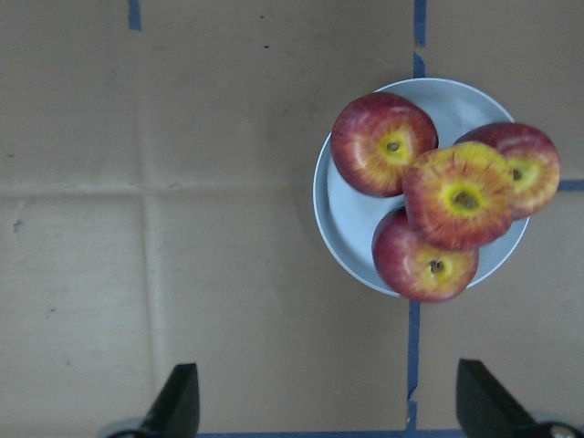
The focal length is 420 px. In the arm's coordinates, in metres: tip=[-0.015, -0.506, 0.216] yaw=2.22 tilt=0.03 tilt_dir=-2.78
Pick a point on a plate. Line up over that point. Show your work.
Plate: pixel (341, 219)
Spot straight below the gripper: (307, 267)
Gap right in the picture ≈ 0.031 m
Gap up in the picture ≈ 0.043 m
Picture right, in the arm's axes = (cos(yaw), sin(yaw)) = (cos(2.22), sin(2.22)) = (-0.605, 0.797)
Picture up, in the arm's axes = (-sin(yaw), cos(yaw)) = (-0.797, -0.605)
Move = gap right × picture right + gap up × picture up = 0.031 × (-0.605, 0.797) + 0.043 × (-0.797, -0.605) = (-0.053, -0.001) m
New position = tip + move = (-0.015, -0.506) + (-0.053, -0.001) = (-0.068, -0.507) m
Distance to move = √((-0.053)² + (-0.001)²) = 0.053 m
Lined up before the move (within 0.02 m)? 0.053 ≥ 0.02, so no
